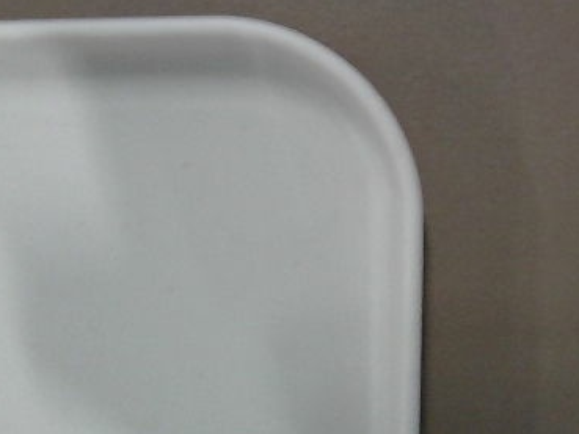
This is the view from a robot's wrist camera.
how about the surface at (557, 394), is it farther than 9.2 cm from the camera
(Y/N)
Y
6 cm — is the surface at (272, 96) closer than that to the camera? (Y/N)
N
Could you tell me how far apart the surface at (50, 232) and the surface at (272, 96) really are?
5.4 cm
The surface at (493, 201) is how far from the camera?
13.7 cm
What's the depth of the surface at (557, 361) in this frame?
14.3 cm
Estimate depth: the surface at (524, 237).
13.8 cm
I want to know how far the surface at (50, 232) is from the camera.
15.3 cm
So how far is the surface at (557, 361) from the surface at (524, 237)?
2.7 cm
